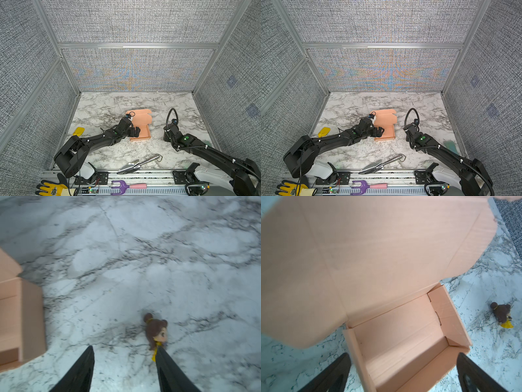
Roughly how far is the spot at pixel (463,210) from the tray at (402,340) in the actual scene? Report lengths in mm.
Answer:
158mm.
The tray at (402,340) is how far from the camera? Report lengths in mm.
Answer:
168mm.
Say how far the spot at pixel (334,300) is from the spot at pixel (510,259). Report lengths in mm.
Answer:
540mm.
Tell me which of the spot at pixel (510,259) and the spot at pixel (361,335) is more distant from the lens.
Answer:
The spot at pixel (510,259).
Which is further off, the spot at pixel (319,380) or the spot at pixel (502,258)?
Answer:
The spot at pixel (502,258).
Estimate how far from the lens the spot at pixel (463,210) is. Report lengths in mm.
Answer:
75mm.
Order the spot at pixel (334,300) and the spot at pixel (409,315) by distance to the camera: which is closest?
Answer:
The spot at pixel (334,300).
